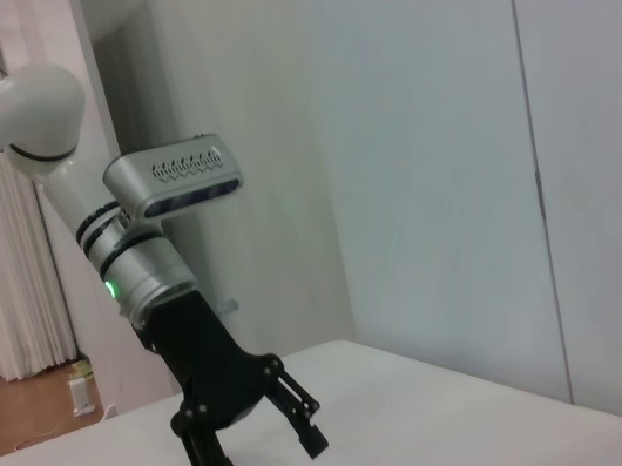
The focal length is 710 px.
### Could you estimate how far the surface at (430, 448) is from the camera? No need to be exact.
~67cm.

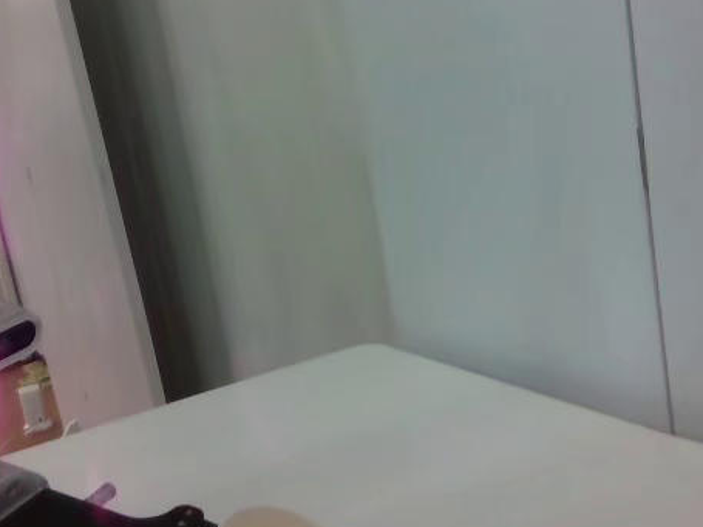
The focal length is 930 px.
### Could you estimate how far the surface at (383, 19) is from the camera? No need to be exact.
~95cm.

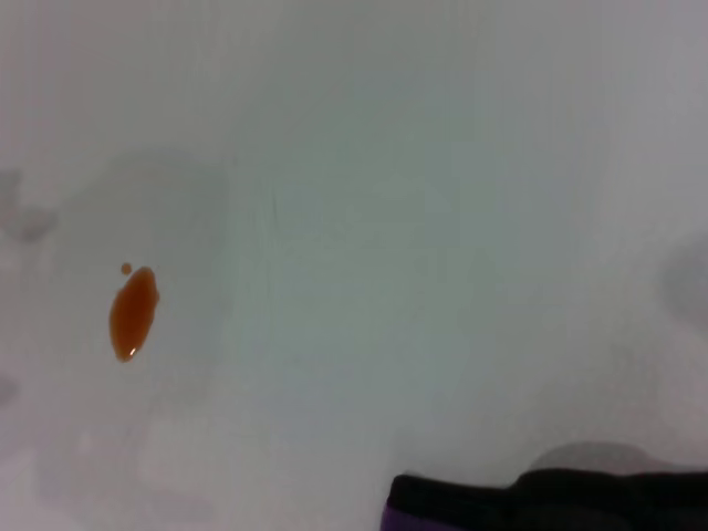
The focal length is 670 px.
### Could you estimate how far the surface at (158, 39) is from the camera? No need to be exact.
~30cm.

